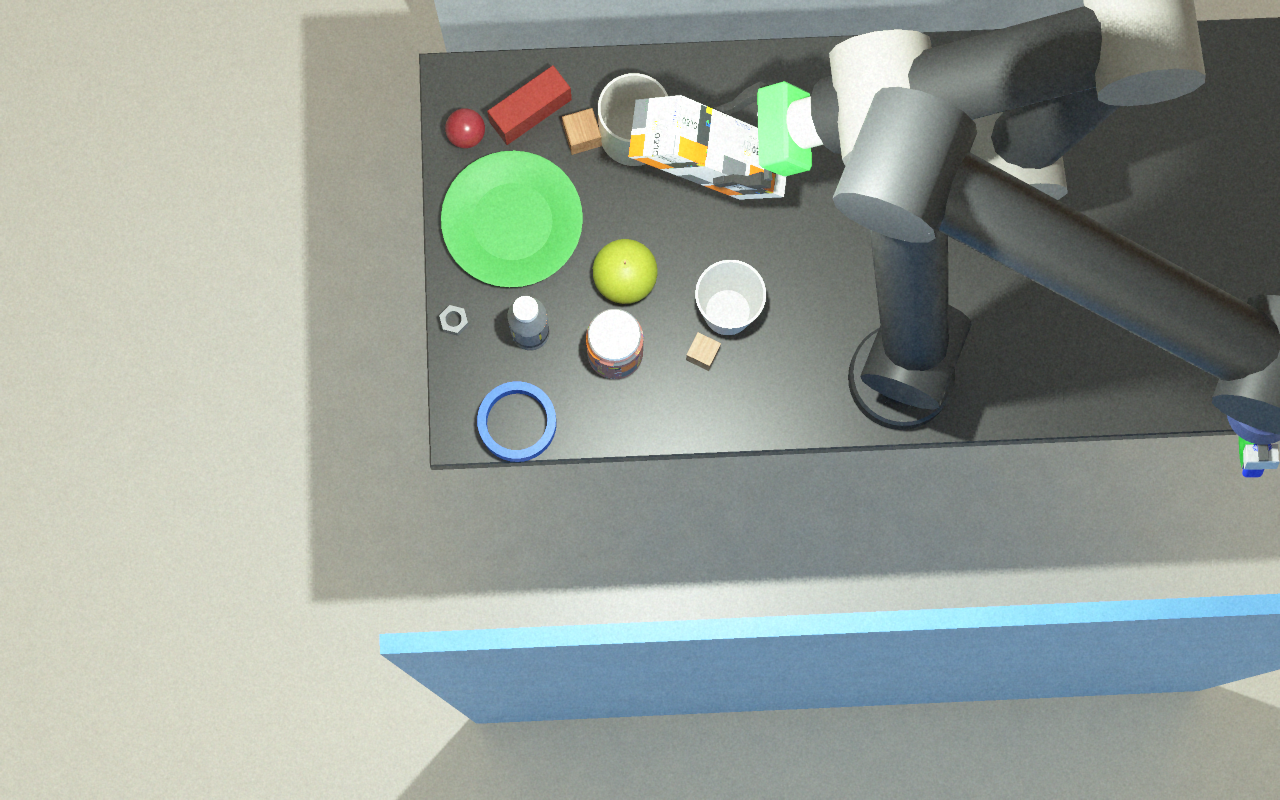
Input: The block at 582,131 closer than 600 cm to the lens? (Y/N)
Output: Y
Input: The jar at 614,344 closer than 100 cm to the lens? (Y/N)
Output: N
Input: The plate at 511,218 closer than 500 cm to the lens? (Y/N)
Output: Y
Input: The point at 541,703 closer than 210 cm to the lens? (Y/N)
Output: N
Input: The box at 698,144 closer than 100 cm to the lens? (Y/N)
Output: N
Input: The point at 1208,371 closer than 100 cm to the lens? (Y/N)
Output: N
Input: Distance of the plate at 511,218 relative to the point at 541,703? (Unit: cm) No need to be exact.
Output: ~71 cm
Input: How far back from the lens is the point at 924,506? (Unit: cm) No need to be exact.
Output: ~354 cm
